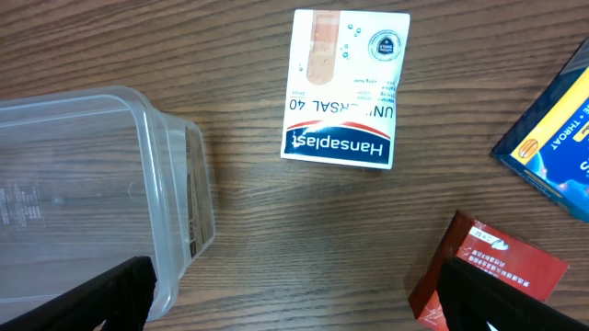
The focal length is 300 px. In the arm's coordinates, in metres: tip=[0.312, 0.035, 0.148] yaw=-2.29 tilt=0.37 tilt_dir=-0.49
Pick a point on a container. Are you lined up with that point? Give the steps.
Container: at (105, 187)
Where the gripper would land: (309, 192)
Error right in the picture ≈ -0.189 m
Error up in the picture ≈ 0.000 m
Picture right, in the arm's axes = (cos(yaw), sin(yaw)) = (cos(-2.29), sin(-2.29)) = (-0.659, -0.752)
Picture up, in the arm's axes = (-sin(yaw), cos(yaw)) = (0.752, -0.659)
Move = error right × picture right + error up × picture up = -0.189 × (-0.659, -0.752) + 0.000 × (0.752, -0.659) = (0.125, 0.142) m
New position = tip + move = (0.312, 0.035) + (0.125, 0.142) = (0.437, 0.177) m
Distance to move = √(0.125² + 0.142²) = 0.189 m
Lined up (within 0.02 m)? 0.189 ≥ 0.02, so no
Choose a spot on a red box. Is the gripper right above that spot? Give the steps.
Red box: at (503, 256)
Where the gripper would land: (309, 192)
Error right in the picture ≈ 0.139 m
Error up in the picture ≈ -0.038 m
Picture right, in the arm's axes = (cos(yaw), sin(yaw)) = (cos(-2.29), sin(-2.29)) = (-0.659, -0.752)
Picture up, in the arm's axes = (-sin(yaw), cos(yaw)) = (0.752, -0.659)
Move = error right × picture right + error up × picture up = 0.139 × (-0.659, -0.752) + (-0.038) × (0.752, -0.659) = (-0.120, -0.079) m
New position = tip + move = (0.312, 0.035) + (-0.120, -0.079) = (0.192, -0.044) m
Distance to move = √((-0.120)² + (-0.079)²) = 0.144 m
Lined up (within 0.02 m)? 0.144 ≥ 0.02, so no
